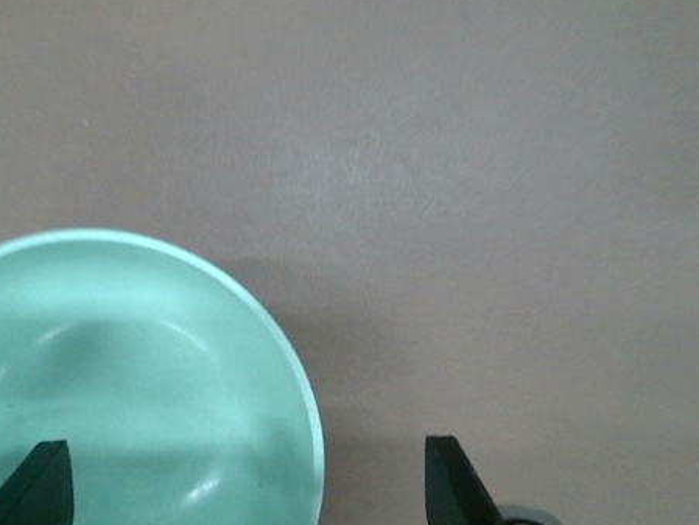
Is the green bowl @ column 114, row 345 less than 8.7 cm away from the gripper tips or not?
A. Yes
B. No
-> A
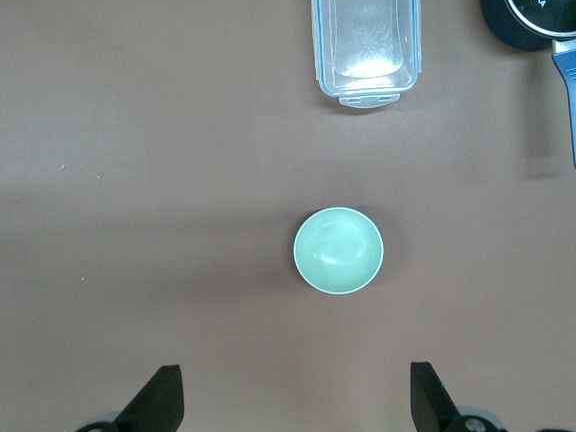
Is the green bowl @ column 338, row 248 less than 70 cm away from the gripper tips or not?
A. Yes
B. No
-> A
